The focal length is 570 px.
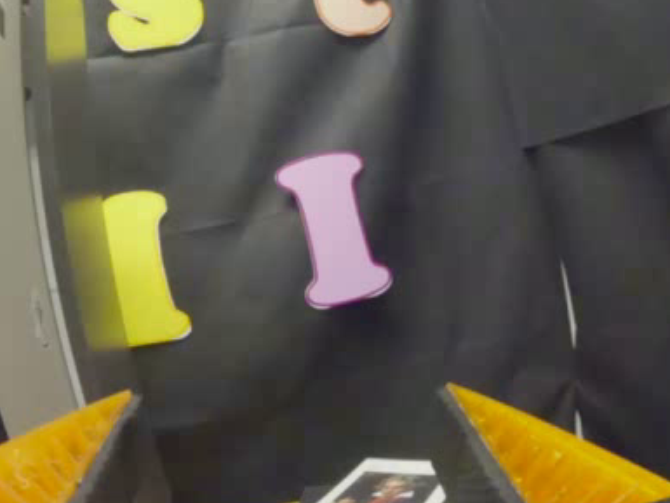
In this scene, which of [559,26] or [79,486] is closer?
[79,486]

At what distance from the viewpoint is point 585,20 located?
0.72 m

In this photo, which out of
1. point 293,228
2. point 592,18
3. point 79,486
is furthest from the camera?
point 293,228

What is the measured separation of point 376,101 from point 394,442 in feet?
2.24

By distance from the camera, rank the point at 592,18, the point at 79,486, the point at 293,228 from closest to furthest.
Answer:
the point at 79,486 < the point at 592,18 < the point at 293,228

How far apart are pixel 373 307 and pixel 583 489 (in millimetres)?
837

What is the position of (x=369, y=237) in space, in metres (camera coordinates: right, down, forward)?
(0.058, -0.025, 0.921)

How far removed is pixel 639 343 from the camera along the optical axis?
2.434 feet

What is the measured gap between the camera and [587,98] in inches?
29.88

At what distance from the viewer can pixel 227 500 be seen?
2.885 ft

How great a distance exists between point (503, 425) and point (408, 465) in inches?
24.60

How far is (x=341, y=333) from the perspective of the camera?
0.92 m

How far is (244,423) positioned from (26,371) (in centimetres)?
65.1

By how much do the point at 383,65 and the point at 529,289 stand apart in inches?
20.27

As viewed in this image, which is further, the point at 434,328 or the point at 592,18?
the point at 434,328

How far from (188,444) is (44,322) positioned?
0.59 m

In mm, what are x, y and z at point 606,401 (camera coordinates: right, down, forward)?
(458, 297, 830)

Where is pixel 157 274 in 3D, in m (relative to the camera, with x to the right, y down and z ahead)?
(-0.294, 0.047, 0.892)

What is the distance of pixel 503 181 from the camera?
2.978 ft

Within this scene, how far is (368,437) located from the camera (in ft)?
3.05

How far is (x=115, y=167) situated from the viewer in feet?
2.95

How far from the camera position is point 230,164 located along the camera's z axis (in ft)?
3.06

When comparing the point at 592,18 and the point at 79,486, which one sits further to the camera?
the point at 592,18
